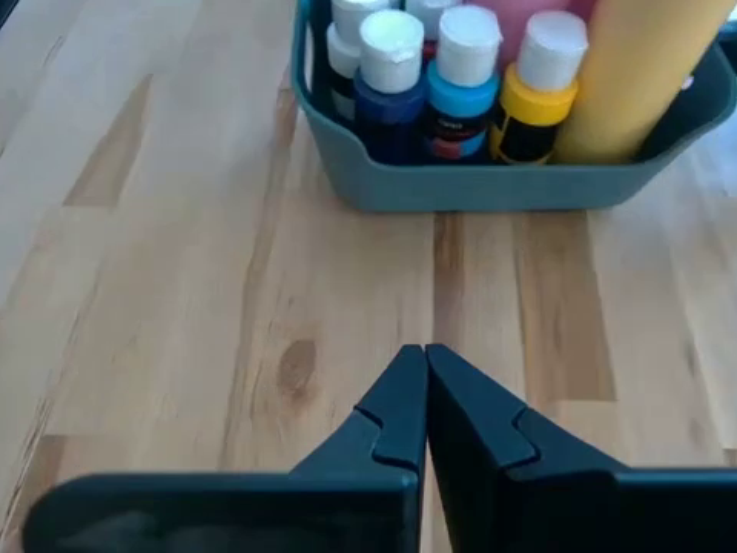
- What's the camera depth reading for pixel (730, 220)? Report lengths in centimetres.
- 28 centimetres
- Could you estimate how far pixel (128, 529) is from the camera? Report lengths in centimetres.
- 4 centimetres
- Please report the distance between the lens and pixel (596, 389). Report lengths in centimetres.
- 23 centimetres
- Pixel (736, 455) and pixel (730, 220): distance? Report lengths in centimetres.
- 14 centimetres
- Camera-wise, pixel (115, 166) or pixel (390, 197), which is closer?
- pixel (390, 197)
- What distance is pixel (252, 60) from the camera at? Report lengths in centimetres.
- 35 centimetres
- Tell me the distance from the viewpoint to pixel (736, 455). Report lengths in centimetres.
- 22 centimetres
